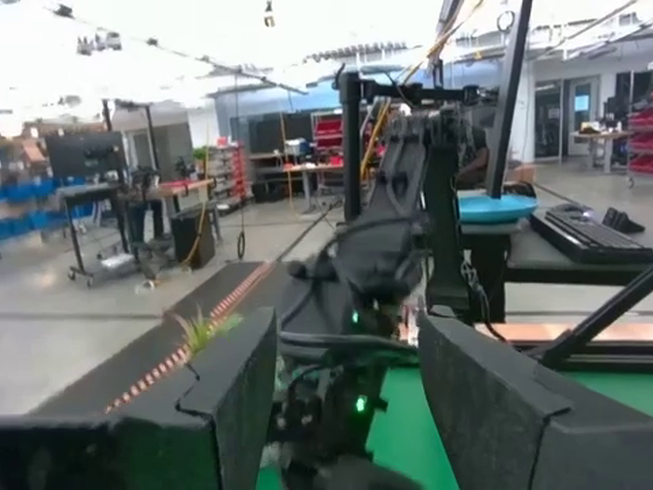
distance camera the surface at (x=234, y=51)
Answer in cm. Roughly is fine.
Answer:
Approximately 516 cm
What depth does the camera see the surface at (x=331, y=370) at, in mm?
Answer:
Approximately 335 mm
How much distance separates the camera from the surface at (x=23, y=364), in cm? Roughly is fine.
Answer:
Approximately 278 cm
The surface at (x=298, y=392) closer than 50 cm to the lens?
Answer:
Yes
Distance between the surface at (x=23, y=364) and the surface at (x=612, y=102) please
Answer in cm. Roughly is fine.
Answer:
Approximately 625 cm
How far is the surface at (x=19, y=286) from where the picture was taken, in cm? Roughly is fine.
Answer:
Approximately 442 cm
